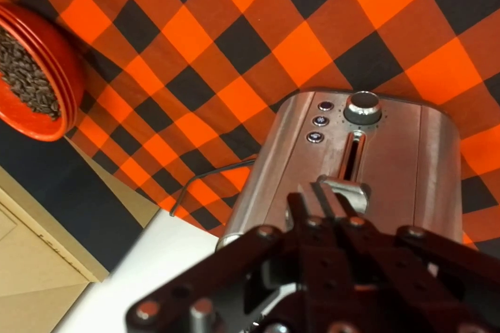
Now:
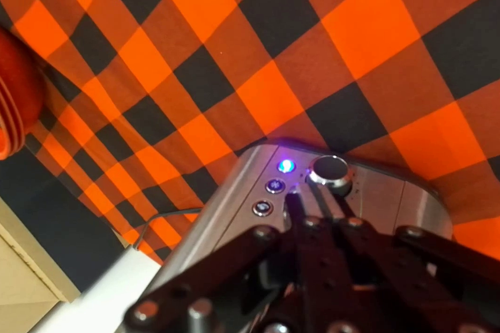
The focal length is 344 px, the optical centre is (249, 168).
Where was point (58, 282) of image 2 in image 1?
[88, 264]
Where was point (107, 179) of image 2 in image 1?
[144, 151]
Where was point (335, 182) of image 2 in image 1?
[369, 110]
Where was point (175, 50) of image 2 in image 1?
[216, 22]
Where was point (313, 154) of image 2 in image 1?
[344, 94]
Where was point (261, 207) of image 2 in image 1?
[314, 136]
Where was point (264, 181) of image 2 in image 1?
[311, 118]
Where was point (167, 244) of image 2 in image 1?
[203, 205]
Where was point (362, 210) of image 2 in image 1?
[391, 131]
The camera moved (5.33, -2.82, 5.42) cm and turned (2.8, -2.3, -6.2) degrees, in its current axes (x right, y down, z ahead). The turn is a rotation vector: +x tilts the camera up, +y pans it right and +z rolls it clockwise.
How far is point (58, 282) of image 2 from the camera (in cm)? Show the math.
In image 1: (88, 264)
Lens distortion: small
Corrected for the turn = (88, 264) rotated by (-2.8, 2.3, 6.2) degrees = (92, 263)
Shift in x = 92 - 58 = 34 px
Pixels from centre = 92 - 249 = -157 px
Depth = (focal length * move right - pixels from centre * move ahead) / shift = (344 * 5.33 - (-157) * 5.42) / 34 = (1833.52 - (-850.94)) / 34 = 2684.46 / 34 = 79.0 cm
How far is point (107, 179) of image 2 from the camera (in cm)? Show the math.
In image 1: (144, 151)
Lens distortion: small
Corrected for the turn = (144, 151) rotated by (-2.8, 2.3, 6.2) degrees = (161, 158)
Shift in x = 161 - 107 = 54 px
Pixels from centre = 161 - 249 = -88 px
Depth = (focal length * move right - pixels from centre * move ahead) / shift = (344 * 5.33 - (-88) * 5.42) / 54 = (1833.52 - (-476.96)) / 54 = 2310.48 / 54 = 42.8 cm
